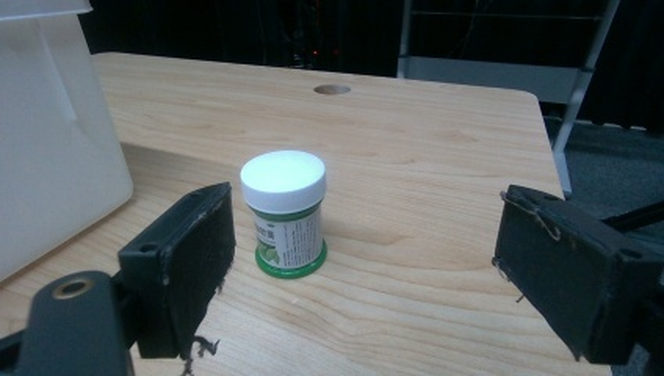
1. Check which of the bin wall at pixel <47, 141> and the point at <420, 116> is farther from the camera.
The point at <420, 116>.
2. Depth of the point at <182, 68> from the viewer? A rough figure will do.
Around 57 centimeters.
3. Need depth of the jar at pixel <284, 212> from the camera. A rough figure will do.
Around 15 centimeters.
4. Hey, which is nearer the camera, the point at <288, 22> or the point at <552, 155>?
The point at <552, 155>.
